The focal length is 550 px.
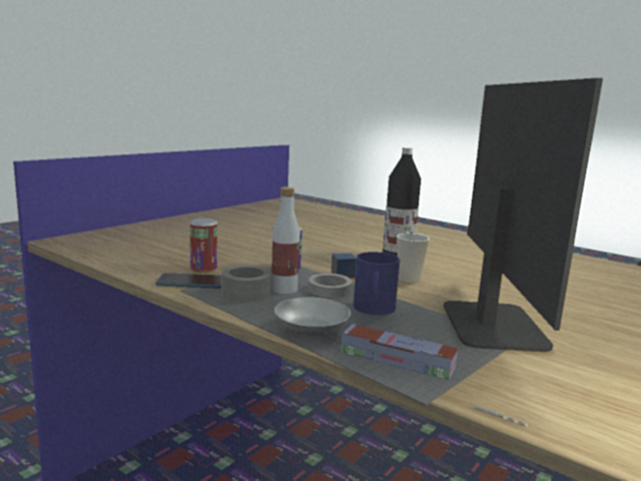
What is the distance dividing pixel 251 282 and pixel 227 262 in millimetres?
296

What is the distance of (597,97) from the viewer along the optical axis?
28.42 inches

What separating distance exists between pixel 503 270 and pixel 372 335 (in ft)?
0.983

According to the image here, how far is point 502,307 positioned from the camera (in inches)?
46.80

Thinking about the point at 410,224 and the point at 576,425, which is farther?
the point at 410,224

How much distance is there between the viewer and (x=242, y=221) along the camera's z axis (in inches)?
74.20

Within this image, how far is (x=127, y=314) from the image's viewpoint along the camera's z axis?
1.840 metres

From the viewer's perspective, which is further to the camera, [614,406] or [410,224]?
[410,224]

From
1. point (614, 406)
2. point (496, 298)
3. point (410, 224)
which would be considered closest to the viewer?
point (614, 406)

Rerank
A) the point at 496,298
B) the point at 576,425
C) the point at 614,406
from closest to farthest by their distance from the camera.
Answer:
the point at 576,425, the point at 614,406, the point at 496,298

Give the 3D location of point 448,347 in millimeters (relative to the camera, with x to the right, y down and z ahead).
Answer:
(211, 177, 919)

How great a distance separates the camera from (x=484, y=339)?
40.29 inches

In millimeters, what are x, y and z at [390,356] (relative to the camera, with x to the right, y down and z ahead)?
(116, 192, 922)

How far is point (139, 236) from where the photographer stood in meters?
1.633

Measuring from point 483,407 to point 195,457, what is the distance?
1.391 m

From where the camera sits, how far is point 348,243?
1.686 meters

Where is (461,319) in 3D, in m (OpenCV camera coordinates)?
(0.282, 0.158, 1.112)

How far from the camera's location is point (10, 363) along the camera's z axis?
2494 mm

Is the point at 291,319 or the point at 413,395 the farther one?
the point at 291,319

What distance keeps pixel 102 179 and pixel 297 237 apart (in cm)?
78.1

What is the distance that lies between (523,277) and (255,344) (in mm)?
492

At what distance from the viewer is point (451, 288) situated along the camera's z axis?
132.8cm

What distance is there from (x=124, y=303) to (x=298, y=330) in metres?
1.028
